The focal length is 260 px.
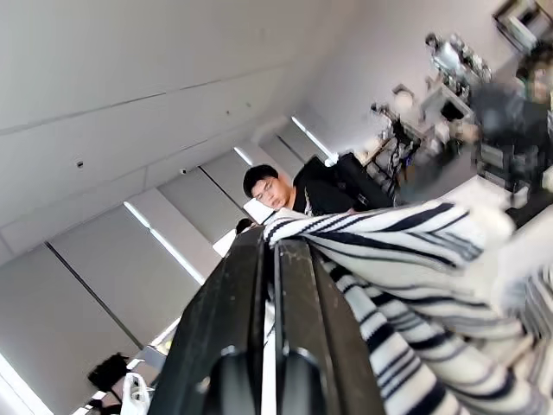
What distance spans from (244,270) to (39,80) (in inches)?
85.00

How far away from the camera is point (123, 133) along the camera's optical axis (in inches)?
93.76

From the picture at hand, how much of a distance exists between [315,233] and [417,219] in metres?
0.037

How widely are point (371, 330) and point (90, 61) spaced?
88.27 inches

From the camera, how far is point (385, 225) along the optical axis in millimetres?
91

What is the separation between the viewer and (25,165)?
187.3 cm

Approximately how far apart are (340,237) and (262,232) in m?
0.027

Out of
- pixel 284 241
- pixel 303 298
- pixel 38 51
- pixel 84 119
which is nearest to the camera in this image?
pixel 303 298

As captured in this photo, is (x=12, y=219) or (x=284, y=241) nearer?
(x=284, y=241)

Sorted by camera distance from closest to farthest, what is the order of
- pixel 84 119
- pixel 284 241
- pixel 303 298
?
pixel 303 298 → pixel 284 241 → pixel 84 119

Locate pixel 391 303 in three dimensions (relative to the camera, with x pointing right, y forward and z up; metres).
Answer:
(0.044, 0.099, -0.031)

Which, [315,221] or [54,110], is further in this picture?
[54,110]

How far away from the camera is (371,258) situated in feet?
0.305

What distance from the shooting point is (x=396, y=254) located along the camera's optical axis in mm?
94

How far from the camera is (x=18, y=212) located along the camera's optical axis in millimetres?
2154

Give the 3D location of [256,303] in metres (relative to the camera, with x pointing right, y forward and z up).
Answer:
(-0.005, 0.061, -0.019)

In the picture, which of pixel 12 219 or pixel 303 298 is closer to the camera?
pixel 303 298

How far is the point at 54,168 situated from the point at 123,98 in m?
0.787

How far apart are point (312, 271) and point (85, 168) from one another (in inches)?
114.58

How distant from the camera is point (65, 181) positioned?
7.564ft

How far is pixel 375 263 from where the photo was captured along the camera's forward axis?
9.4 centimetres

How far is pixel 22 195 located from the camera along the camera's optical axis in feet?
6.736

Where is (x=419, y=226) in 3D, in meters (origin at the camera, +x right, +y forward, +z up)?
(0.050, 0.092, -0.002)
